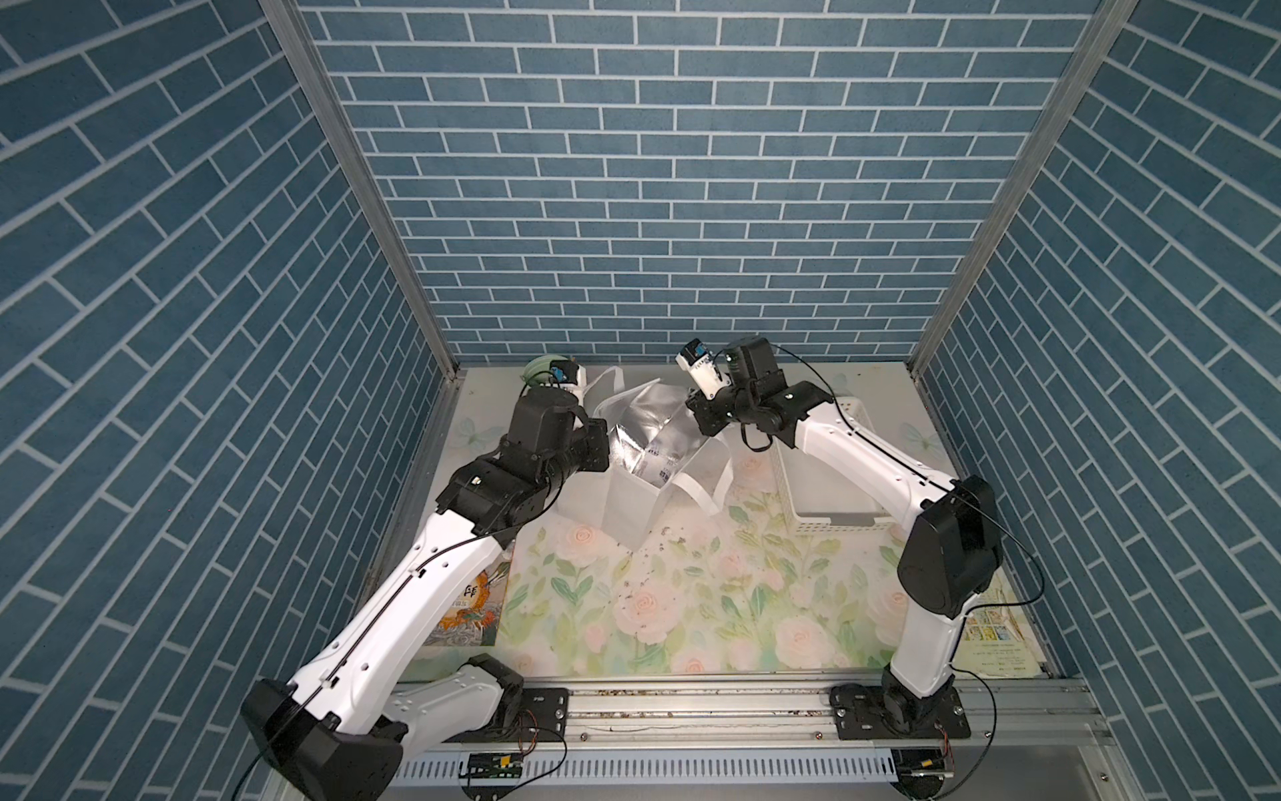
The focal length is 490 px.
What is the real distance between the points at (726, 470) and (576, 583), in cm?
34.0
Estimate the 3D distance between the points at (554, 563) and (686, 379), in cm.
42.9
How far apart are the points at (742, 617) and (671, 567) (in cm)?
15.1
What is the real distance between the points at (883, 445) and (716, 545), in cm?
45.9
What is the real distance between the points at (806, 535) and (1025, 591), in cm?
41.4
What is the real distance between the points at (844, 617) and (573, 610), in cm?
47.2
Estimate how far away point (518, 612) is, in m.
0.854
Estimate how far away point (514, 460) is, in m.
0.525
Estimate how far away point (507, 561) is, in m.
0.909
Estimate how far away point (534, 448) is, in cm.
51.1
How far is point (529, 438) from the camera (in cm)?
51.2
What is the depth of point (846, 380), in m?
1.216
